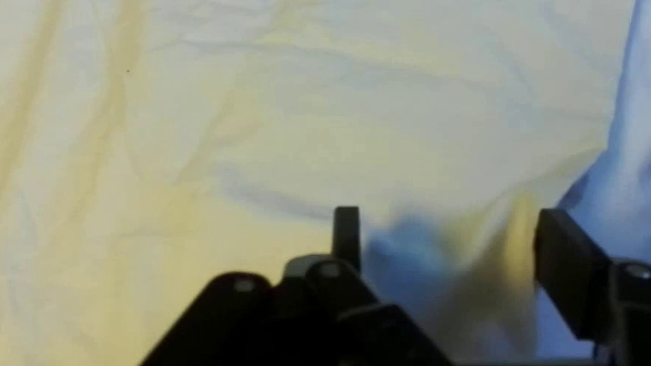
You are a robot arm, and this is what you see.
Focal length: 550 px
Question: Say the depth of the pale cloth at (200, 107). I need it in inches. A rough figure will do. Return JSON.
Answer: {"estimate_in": 10}

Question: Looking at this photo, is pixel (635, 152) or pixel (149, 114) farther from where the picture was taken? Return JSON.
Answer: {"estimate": "pixel (149, 114)"}

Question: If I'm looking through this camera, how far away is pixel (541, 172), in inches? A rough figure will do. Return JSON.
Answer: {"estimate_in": 8}

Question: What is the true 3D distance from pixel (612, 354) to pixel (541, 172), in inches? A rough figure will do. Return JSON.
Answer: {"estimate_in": 5}

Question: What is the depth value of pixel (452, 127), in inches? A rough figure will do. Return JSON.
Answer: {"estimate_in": 8}

